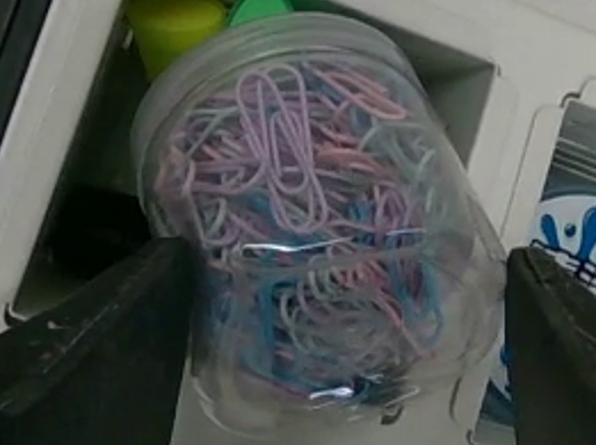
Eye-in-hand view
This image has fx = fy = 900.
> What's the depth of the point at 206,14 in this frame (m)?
0.186 meters
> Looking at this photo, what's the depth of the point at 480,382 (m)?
0.101 meters
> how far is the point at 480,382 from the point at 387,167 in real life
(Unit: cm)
4.6 centimeters
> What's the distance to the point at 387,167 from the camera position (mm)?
138 millimeters
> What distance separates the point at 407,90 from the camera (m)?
0.148 meters
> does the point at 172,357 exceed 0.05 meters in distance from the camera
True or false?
true
